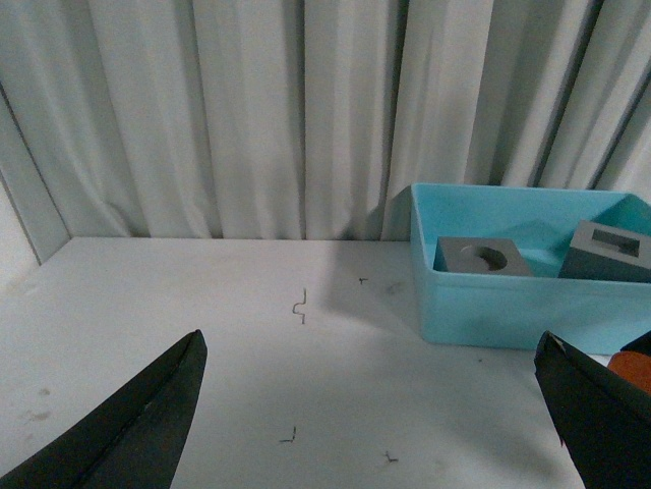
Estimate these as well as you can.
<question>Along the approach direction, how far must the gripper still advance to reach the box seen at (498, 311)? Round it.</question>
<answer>approximately 25 cm</answer>
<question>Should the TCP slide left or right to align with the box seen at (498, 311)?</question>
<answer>right</answer>
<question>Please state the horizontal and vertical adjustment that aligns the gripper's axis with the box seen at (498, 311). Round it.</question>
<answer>17 cm right and 19 cm down</answer>
